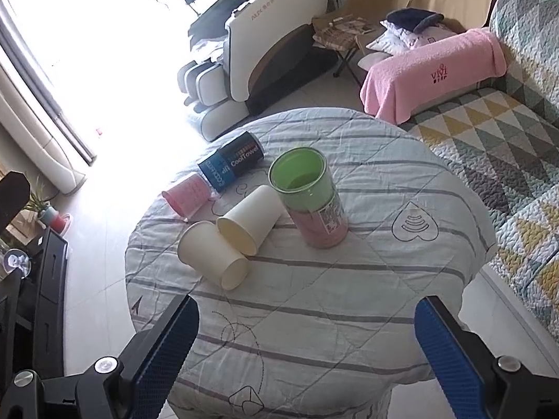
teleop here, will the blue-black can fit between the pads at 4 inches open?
yes
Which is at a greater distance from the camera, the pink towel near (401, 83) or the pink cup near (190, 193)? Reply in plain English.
The pink towel, I'd say.
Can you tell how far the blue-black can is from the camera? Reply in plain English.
That's 21.3 inches.
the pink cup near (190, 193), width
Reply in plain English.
Maybe 2.9 inches.
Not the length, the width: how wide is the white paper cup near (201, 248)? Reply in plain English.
Somewhere near 2.2 inches.
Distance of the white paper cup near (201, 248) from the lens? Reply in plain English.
I'd say 16.3 inches.
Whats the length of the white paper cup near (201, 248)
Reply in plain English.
4.1 inches.
